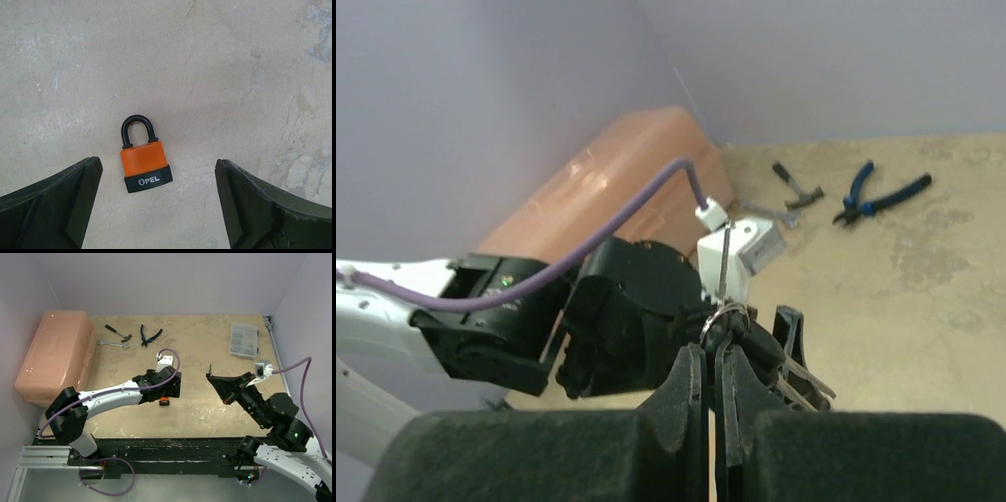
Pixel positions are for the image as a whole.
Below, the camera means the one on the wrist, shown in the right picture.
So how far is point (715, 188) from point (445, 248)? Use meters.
0.461 m.

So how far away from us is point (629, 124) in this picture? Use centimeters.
81.9 cm.

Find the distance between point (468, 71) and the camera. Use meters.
0.766 m.

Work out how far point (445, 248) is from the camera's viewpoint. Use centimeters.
78.0 cm.

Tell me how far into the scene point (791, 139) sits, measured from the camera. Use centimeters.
92.3 cm.

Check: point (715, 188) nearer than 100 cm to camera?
Yes.

